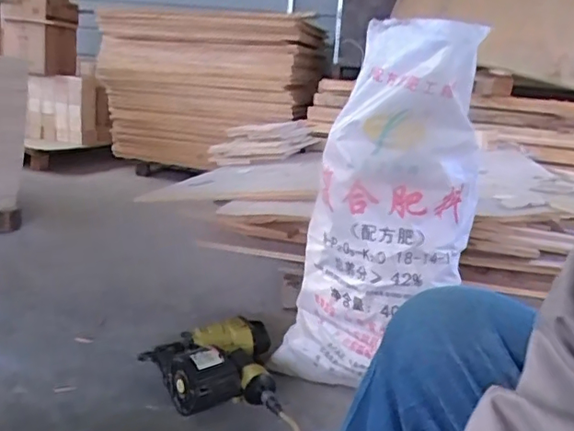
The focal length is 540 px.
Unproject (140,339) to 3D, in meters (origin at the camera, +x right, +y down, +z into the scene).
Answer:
(-0.397, 0.335, 1.457)

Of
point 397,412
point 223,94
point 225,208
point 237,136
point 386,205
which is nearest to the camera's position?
point 397,412

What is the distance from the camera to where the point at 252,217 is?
144.2 centimetres

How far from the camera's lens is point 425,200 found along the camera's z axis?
3.520ft

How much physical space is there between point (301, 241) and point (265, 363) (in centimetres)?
39.4

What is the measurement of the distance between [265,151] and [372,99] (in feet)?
4.10

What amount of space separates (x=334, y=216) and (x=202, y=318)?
710 millimetres

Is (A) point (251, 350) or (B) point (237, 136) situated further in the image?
(B) point (237, 136)

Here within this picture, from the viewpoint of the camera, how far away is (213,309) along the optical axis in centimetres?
167.2

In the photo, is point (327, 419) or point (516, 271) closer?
point (327, 419)

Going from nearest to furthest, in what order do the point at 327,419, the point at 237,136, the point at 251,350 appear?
the point at 327,419
the point at 251,350
the point at 237,136

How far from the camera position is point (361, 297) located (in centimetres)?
112.1

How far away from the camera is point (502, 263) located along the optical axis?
4.611 feet

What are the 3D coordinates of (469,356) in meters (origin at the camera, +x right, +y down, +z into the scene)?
(0.159, 0.123, 0.469)

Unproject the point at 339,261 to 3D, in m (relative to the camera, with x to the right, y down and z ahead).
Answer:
(0.114, 0.098, 1.156)

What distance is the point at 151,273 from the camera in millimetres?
1732

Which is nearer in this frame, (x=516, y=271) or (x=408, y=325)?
(x=408, y=325)

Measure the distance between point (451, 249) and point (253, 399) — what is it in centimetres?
52.2

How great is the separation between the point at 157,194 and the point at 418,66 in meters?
0.97

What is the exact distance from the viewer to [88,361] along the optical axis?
1.29 m

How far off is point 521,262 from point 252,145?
47.50 inches

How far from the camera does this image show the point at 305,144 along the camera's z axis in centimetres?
244.5

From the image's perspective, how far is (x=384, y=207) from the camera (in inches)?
41.97
